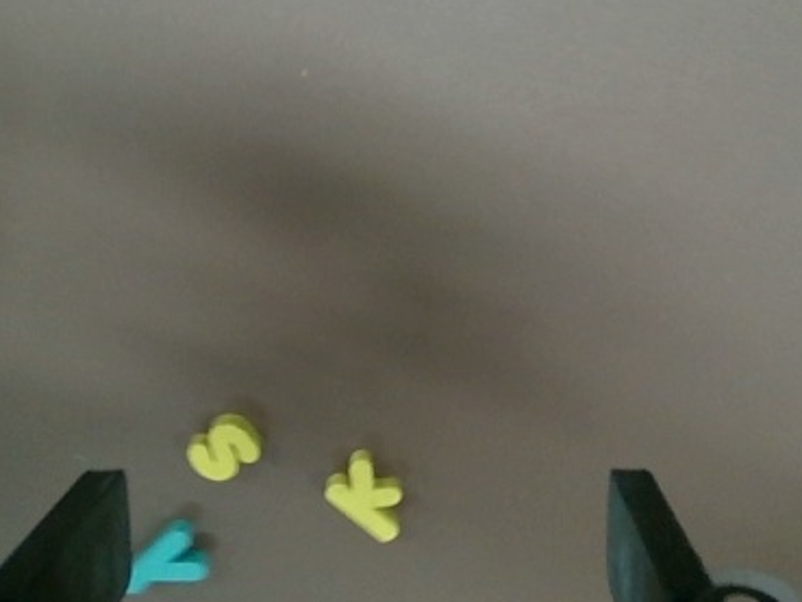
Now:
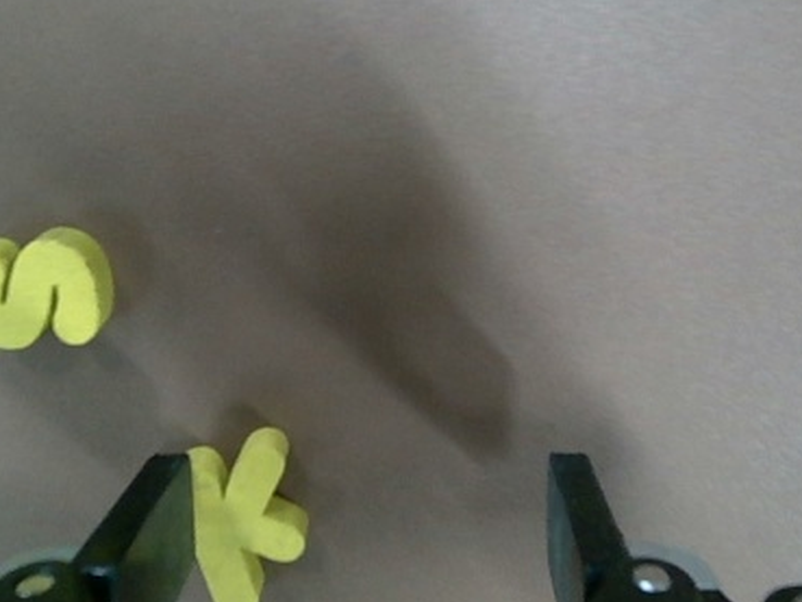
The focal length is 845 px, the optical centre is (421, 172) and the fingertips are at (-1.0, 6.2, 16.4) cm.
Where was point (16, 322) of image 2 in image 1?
[224, 465]
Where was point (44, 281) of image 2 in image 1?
[224, 443]
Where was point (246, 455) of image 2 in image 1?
[352, 467]
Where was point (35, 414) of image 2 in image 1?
[257, 502]
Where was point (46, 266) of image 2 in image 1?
[221, 436]
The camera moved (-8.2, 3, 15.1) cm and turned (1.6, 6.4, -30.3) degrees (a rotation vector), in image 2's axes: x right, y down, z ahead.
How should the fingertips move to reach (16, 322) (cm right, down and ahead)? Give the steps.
Match in image 1: (224, 465)
Lens distortion: small
Corrected for the turn = (224, 465) rotated by (-1.6, -6.4, 30.3) degrees = (-12, 331)
Shift in x = -12 − 16 = -28 px
Pixels from centre = -12 − 421 = -433 px
Depth = (focal length × move right − pixels from centre × move ahead) / shift = (845 × (-8.2) − (-433) × 15.1) / (-28) = (-6929 − (-6538.3)) / (-28) = -390.7 / (-28) = 14.0 cm
Right of the camera = (x − centre x) × depth / focal length = (16 − 421) × 14.0 / 845 = -6.7 cm
Down from the camera = (y − centre y) × depth / focal length = (322 − 172) × 14.0 / 845 = 2.5 cm
From the fingertips = (right, down, depth) − fingertips = (-6.7, 2.5, 14.0) − (-1.0, 6.2, 16.4) = (-5.7, -3.7, -2.4) cm
Between the fingers? no
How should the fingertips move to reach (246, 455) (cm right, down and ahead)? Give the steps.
Match in image 1: (352, 467)
Lens distortion: small
Corrected for the turn = (352, 467) rotated by (-1.6, -6.4, 30.3) degrees = (107, 398)
Shift in x = 107 − 246 = -139 px
Pixels from centre = 107 − 421 = -314 px
Depth = (focal length × move right − pixels from centre × move ahead) / shift = (845 × (-8.2) − (-314) × 15.1) / (-139) = (-6929 − (-4741.4)) / (-139) = -2187.6 / (-139) = 15.7 cm
Right of the camera = (x − centre x) × depth / focal length = (246 − 421) × 15.7 / 845 = -3.3 cm
Down from the camera = (y − centre y) × depth / focal length = (455 − 172) × 15.7 / 845 = 5.3 cm
From the fingertips = (right, down, depth) − fingertips = (-3.3, 5.3, 15.7) − (-1.0, 6.2, 16.4) = (-2.3, -0.9, -0.7) cm
Between the fingers? maybe
